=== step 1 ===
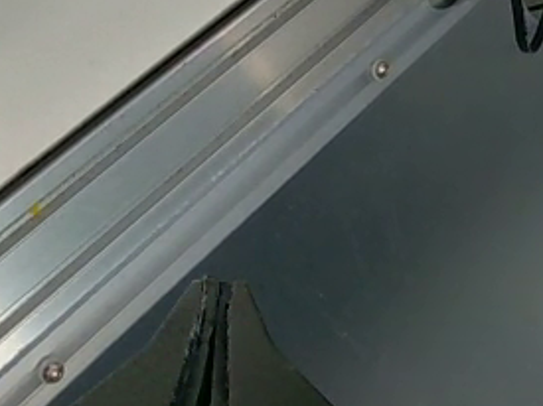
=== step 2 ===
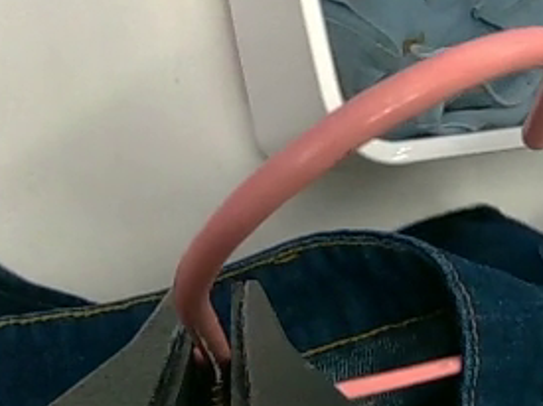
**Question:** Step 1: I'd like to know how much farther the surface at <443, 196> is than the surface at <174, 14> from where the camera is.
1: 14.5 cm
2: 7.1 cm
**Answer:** 1

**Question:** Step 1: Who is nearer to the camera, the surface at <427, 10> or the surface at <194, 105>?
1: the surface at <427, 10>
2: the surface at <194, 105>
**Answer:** 2

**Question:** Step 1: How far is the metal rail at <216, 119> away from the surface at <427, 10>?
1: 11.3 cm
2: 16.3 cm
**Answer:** 2

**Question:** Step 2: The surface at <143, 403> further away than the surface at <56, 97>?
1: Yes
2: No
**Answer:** 2

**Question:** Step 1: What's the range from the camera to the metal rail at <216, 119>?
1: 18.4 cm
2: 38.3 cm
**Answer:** 2

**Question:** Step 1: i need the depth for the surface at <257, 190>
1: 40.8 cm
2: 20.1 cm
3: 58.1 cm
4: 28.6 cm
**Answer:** 1

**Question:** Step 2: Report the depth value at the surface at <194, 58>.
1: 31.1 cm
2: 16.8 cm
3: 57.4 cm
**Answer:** 3

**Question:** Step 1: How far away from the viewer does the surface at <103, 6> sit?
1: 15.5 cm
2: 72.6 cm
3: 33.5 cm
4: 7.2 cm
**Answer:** 3

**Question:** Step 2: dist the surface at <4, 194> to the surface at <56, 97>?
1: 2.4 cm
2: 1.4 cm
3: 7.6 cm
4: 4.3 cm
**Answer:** 3

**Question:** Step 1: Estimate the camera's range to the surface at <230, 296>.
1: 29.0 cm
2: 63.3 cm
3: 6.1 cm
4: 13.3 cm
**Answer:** 4

